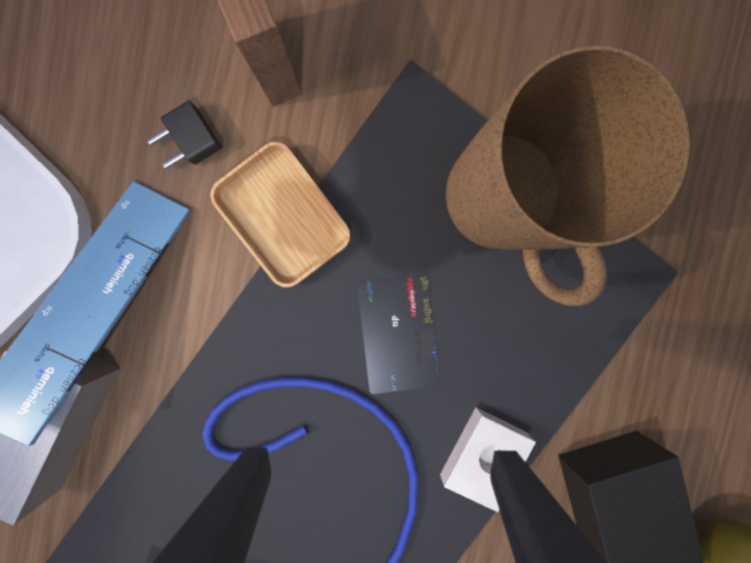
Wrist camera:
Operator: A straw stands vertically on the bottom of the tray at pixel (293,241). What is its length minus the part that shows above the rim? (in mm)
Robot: 10
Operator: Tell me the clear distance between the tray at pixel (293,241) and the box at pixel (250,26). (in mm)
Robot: 30
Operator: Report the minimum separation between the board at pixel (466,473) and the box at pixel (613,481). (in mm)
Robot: 34
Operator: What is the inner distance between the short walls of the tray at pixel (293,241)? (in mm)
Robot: 85
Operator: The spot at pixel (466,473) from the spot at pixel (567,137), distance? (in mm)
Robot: 244
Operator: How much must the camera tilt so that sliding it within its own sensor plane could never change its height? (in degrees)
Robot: 4
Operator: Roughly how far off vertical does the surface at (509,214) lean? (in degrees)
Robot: 0
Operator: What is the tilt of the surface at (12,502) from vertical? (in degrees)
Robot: 90
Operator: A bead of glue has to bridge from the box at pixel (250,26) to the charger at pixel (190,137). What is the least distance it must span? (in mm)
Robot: 47
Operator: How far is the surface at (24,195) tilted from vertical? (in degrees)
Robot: 90
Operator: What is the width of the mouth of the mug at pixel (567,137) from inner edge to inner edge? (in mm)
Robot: 84
